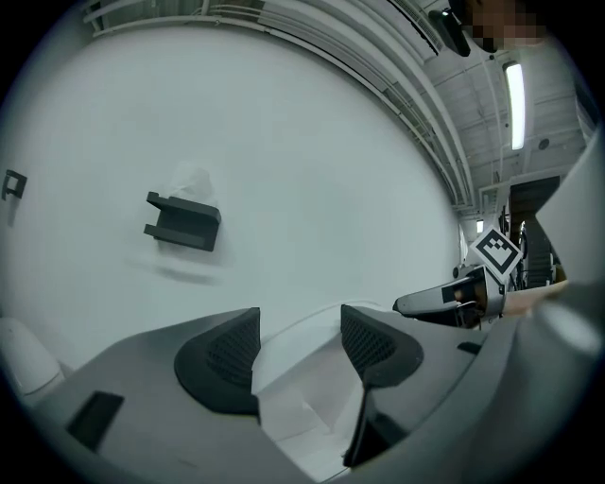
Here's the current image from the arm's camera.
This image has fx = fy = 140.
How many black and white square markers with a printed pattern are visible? There is one black and white square marker.
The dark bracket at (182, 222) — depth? Its depth is about 12.1 inches.
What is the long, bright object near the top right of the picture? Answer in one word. Light
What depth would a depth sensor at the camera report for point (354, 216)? Somewhere near 23.2 inches.
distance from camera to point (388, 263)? Around 27.0 inches.
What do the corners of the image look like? The corners are darkened, with a rounded edge like that of a fisheye lens.
